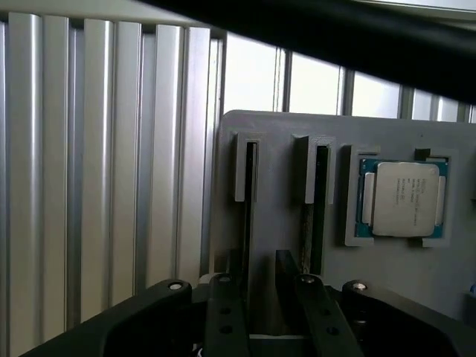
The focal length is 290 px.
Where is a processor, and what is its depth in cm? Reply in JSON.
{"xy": [401, 198], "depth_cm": 16.3}
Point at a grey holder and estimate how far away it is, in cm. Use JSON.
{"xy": [282, 134], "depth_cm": 17.1}
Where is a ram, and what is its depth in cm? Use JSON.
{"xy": [250, 208], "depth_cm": 16.6}
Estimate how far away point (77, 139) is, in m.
0.167
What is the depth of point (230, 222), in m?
0.173
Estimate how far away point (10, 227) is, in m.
0.164
